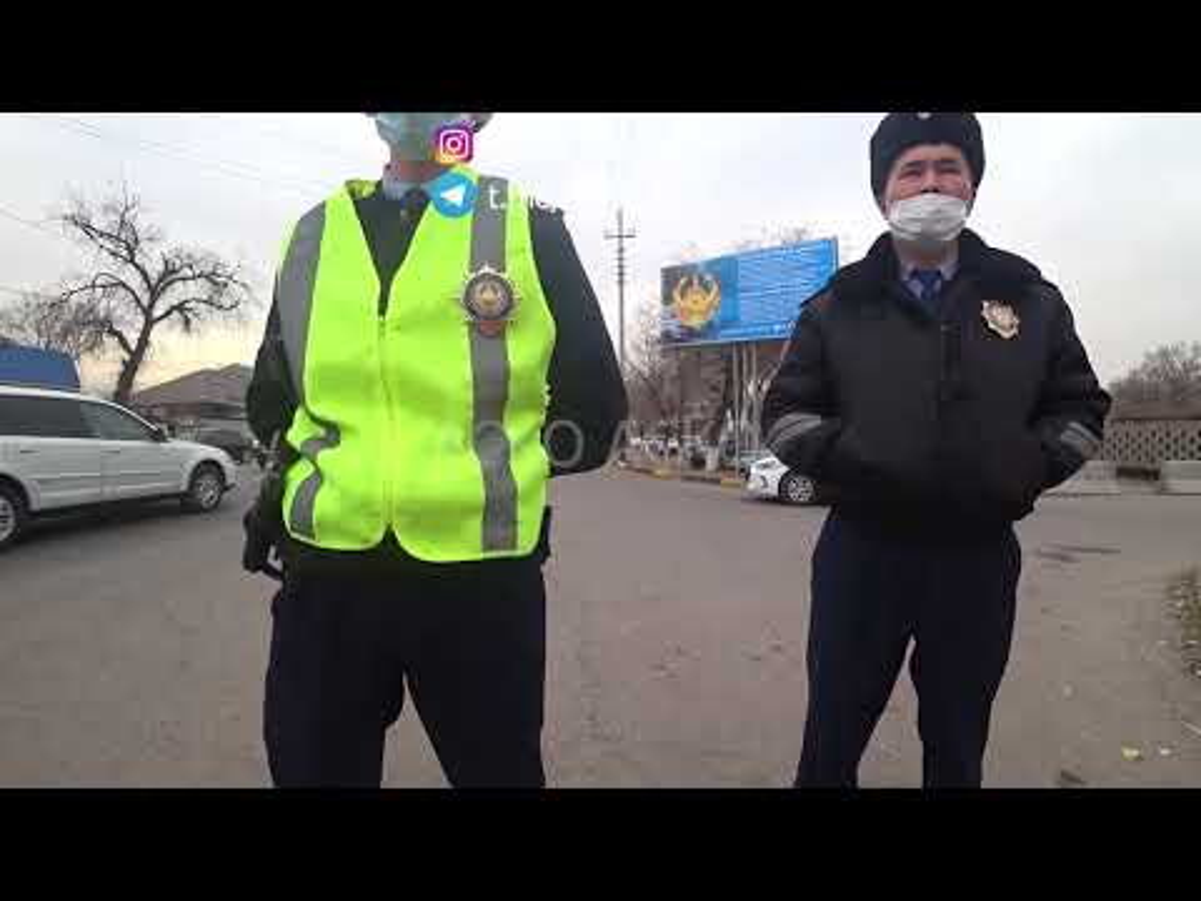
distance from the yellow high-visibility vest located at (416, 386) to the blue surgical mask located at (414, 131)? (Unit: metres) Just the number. 0.453
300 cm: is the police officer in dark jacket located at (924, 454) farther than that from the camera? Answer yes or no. No
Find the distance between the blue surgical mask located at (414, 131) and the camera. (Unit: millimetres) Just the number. 1288
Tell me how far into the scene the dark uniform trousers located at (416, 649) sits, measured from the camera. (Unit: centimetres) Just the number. 117.6
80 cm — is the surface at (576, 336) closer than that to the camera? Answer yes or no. No
